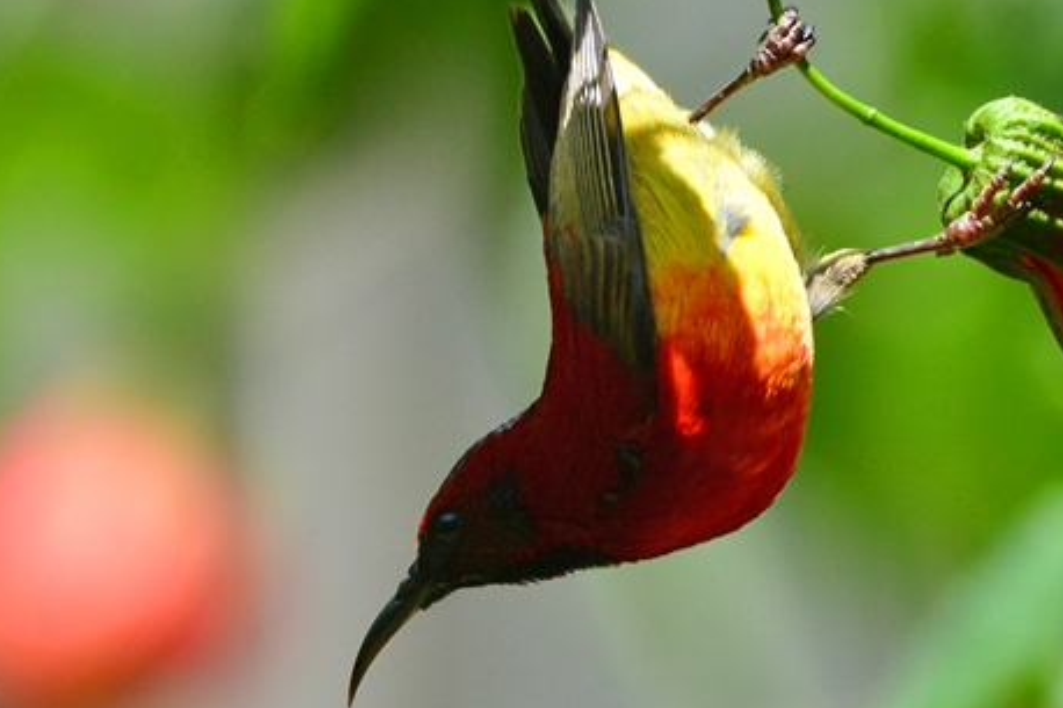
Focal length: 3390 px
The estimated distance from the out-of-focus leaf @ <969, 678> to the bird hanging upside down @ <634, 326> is 86 mm.
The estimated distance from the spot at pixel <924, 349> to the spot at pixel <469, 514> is 210 mm.
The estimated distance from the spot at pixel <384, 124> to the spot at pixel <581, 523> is 207 mm.
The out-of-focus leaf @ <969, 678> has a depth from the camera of 350 mm.
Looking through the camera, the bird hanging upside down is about 280 mm away.
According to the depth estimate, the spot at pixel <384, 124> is 469 mm from the camera.
